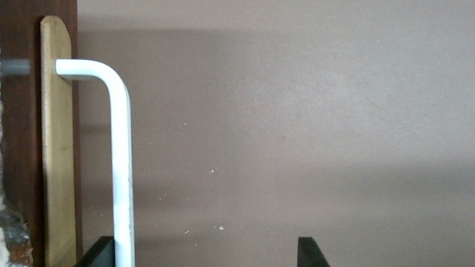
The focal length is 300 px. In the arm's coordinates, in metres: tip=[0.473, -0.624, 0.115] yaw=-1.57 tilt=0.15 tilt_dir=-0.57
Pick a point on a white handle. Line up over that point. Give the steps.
White handle: pixel (69, 69)
Spot straight below the gripper: (206, 209)
Error right in the picture ≈ -0.062 m
Error up in the picture ≈ 0.095 m
Picture right, in the arm's axes = (cos(yaw), sin(yaw)) = (cos(-1.57), sin(-1.57)) = (0.001, -1.000)
Picture up, in the arm's axes = (-sin(yaw), cos(yaw)) = (1.000, 0.001)
Move = error right · picture right + error up · picture up = -0.062 · (0.001, -1.000) + 0.095 · (1.000, 0.001) = (0.095, 0.062) m
Goal = tip + move = (0.473, -0.624) + (0.095, 0.062) = (0.568, -0.562) m
Length of the move = √(0.095² + 0.062²) = 0.113 m
Already lined up (within 0.02 m)? 0.113 ≥ 0.02, so no
